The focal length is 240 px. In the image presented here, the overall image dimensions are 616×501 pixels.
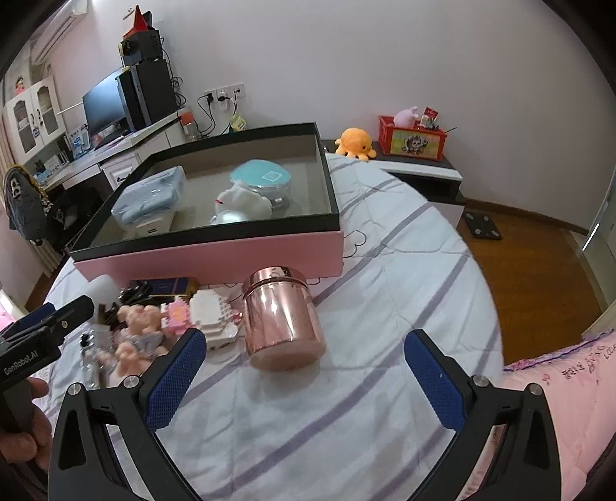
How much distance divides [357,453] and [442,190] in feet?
3.885

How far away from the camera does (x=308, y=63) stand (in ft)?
2.914

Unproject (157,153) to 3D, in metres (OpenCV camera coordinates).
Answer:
(-0.244, -0.184, 0.310)

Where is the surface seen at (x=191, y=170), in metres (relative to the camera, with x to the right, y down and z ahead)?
(-0.184, -0.153, 0.336)

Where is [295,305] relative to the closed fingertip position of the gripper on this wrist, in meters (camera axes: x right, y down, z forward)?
(-0.006, -0.014, 0.001)

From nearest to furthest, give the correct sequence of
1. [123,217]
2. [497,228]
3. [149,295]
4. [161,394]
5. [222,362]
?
[161,394], [222,362], [149,295], [123,217], [497,228]

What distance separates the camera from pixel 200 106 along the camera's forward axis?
1.077 m

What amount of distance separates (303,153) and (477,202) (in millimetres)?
1603

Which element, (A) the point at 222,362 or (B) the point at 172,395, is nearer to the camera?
(B) the point at 172,395

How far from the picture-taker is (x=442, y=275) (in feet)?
0.574

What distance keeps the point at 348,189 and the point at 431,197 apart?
3.079ft

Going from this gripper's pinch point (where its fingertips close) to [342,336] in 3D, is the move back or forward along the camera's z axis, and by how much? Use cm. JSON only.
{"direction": "forward", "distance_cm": 2.3}

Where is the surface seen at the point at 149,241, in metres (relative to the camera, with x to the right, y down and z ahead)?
(-0.119, -0.017, 0.155)

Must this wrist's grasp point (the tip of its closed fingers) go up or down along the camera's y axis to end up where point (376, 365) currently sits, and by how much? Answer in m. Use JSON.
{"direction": "down", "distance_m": 0.027}

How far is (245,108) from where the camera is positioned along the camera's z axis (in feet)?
3.618

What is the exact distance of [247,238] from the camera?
0.157 m

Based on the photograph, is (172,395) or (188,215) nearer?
(172,395)

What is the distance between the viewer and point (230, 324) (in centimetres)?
15.2

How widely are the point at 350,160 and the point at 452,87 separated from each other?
1210 mm

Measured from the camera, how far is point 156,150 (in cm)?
91.9

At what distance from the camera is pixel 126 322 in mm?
131

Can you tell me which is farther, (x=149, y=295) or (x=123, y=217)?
(x=123, y=217)

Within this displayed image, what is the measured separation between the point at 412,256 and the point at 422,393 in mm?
116

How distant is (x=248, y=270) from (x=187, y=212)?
151 millimetres

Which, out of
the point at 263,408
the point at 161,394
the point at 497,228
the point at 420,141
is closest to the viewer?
the point at 161,394

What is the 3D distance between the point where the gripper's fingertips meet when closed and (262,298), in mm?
30

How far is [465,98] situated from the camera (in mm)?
847
